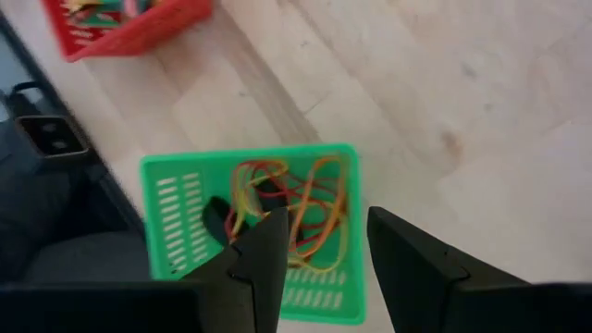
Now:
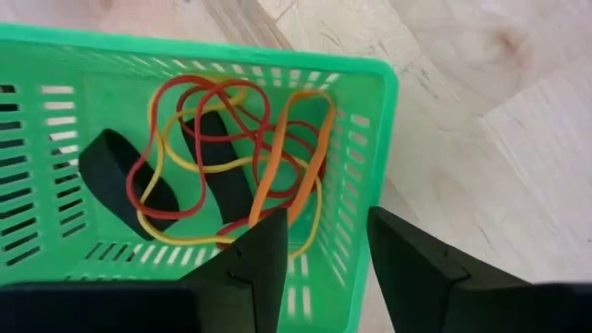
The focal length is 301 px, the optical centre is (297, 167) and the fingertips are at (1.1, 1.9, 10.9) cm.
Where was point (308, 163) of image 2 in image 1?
[333, 203]
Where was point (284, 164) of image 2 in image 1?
[315, 206]
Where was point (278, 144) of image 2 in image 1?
[306, 193]
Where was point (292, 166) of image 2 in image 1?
[321, 207]
